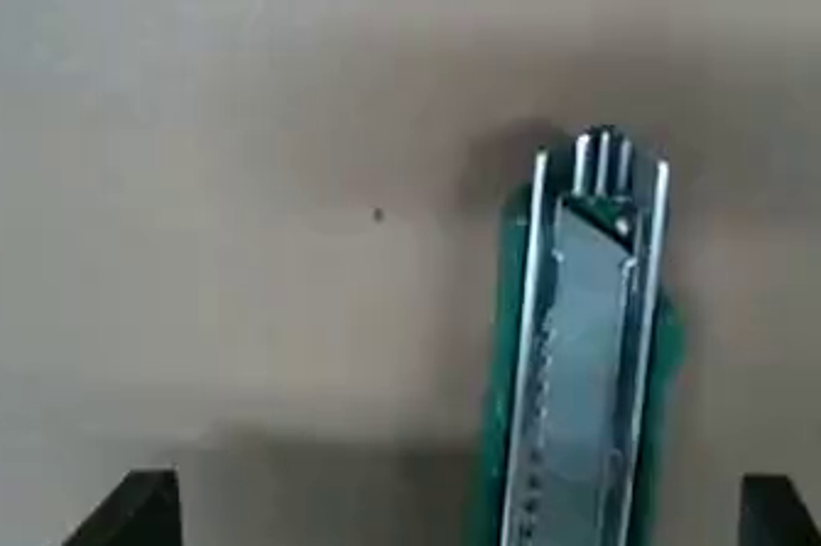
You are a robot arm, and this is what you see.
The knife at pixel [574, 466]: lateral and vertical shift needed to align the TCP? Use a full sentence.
Before approaching the knife at pixel [574, 466], the arm must first move 18 mm to the right and 6 mm up.

